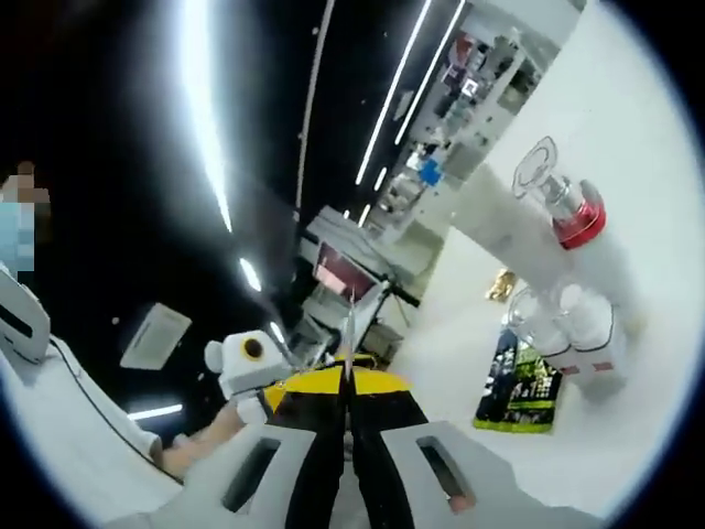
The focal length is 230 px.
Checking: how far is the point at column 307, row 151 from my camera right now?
136.5 inches from the camera.
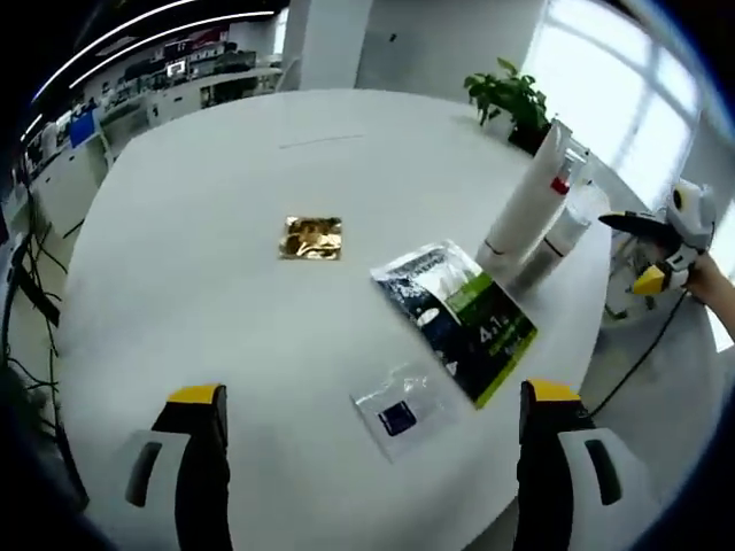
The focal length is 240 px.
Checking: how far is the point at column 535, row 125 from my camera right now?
25.3 inches from the camera.
